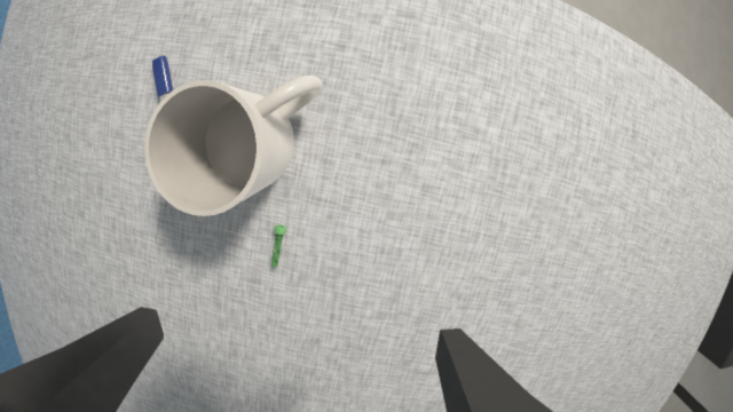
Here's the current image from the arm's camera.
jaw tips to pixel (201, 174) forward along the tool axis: 14.1 cm
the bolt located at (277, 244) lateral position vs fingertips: Left by 4.6 cm
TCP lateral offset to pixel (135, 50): Left by 17.8 cm
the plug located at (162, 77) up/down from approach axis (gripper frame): Up by 10.4 cm
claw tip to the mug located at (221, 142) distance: 19.4 cm
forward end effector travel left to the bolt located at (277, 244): 16.0 cm
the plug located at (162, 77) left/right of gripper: Left
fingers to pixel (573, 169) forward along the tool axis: 17.2 cm
